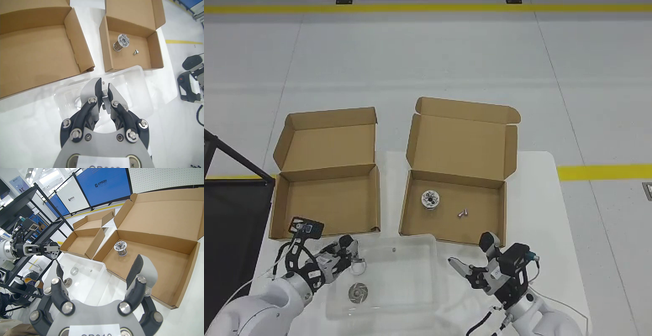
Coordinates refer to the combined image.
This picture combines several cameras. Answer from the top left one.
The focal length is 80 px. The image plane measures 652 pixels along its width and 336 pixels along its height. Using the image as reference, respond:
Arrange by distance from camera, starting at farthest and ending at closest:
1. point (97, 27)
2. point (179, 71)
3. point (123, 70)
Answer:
1. point (179, 71)
2. point (97, 27)
3. point (123, 70)

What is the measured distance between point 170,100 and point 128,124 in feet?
2.029

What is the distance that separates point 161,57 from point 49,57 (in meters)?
0.514

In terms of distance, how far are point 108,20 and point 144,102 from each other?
1.167ft

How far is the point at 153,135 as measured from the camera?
3.973ft

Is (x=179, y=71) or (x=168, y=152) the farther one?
(x=179, y=71)

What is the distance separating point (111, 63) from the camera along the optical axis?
0.266 metres

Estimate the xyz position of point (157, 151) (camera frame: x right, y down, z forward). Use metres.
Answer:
(0.989, 1.199, 1.229)

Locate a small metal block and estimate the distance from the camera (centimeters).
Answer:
(105, 99), 12.3 centimeters

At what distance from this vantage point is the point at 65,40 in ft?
0.923

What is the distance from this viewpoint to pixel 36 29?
0.245 m

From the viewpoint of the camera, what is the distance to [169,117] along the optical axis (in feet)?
4.565

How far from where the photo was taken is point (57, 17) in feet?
0.804

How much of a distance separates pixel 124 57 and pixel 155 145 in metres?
1.664

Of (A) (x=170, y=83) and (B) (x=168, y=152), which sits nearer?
(A) (x=170, y=83)

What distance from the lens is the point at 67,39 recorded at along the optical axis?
0.283 metres

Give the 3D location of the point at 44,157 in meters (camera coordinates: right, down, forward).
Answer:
(-0.190, 0.244, 0.229)

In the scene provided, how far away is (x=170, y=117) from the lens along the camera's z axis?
54.91 inches
